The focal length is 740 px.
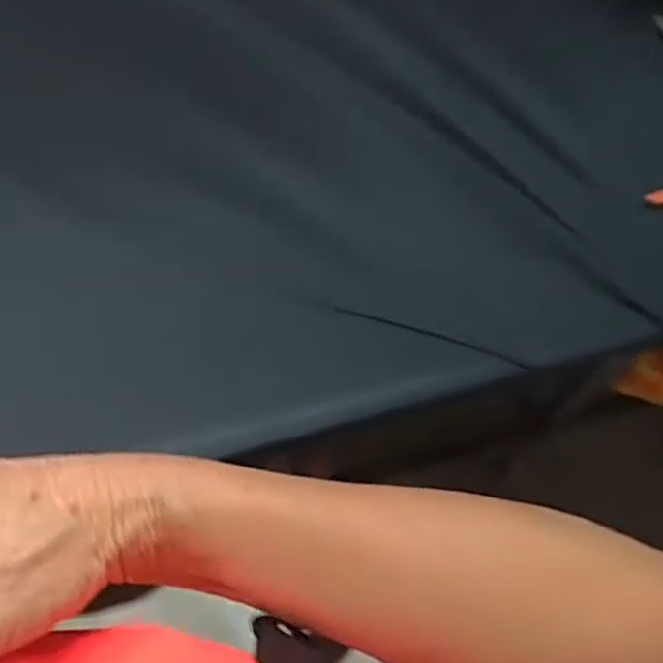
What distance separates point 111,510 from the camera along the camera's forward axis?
0.22m

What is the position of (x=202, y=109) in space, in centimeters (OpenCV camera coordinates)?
(-9.7, -16.5, 56.0)

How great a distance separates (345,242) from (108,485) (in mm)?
309

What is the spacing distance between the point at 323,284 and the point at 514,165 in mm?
152

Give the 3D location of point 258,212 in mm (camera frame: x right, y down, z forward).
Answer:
(-53, -86, 539)

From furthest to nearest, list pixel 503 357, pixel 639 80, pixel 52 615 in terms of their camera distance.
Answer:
pixel 639 80 → pixel 503 357 → pixel 52 615

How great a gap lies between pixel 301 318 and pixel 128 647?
0.31 meters

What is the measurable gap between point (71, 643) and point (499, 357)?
0.27 meters

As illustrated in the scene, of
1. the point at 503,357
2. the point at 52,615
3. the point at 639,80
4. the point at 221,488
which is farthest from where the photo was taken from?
the point at 639,80

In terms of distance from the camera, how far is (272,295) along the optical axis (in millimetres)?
532

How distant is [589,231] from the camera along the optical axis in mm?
464

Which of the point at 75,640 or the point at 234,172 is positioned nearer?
the point at 75,640

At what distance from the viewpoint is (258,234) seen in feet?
1.77

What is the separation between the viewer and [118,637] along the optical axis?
23.9 cm

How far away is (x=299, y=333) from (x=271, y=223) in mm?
83

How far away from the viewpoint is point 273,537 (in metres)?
0.24

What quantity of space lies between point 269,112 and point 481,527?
0.38 m

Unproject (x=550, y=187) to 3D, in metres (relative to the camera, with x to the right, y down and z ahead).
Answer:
(0.141, -0.093, 0.491)

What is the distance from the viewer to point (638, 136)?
1.575 feet

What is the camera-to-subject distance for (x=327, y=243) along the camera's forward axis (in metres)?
0.51

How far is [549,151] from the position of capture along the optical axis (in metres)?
0.50

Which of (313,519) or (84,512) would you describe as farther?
(313,519)

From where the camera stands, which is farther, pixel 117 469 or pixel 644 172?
pixel 644 172
